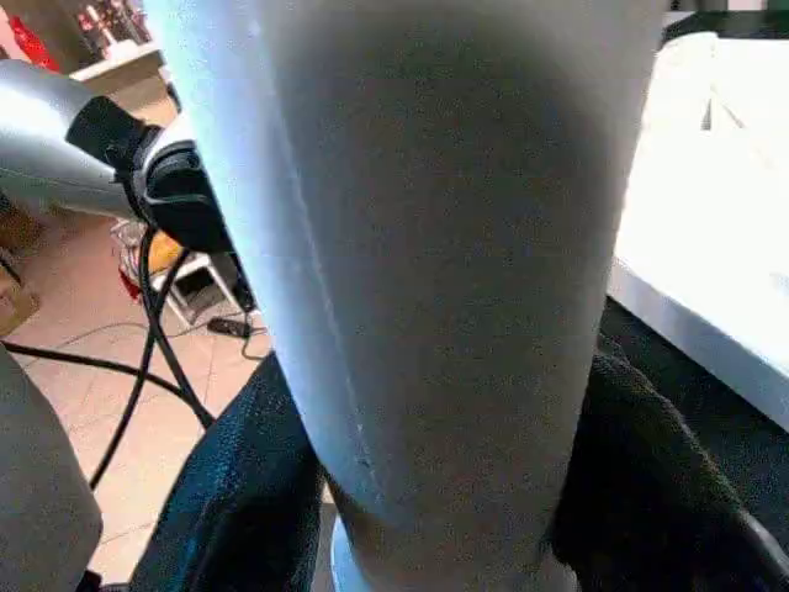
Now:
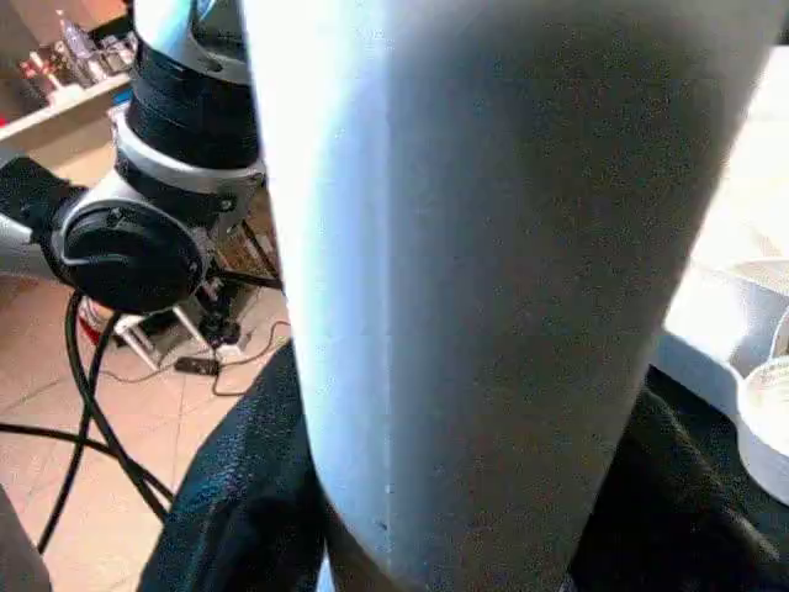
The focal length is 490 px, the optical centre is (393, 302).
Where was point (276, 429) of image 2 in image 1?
on the gripper
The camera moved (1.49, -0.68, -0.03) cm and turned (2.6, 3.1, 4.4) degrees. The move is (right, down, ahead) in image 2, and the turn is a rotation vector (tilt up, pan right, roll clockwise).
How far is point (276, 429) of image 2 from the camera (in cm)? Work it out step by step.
Match in image 1: it moves with the camera, so can't triangulate
Depth by eye ≈ 7.0 cm
